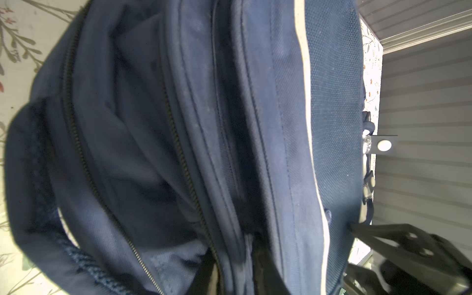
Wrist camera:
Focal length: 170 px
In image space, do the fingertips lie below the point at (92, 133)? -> yes
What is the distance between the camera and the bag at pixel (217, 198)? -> 7.3 cm
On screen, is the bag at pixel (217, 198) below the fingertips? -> no
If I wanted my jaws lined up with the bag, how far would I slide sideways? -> left by 0.8 cm
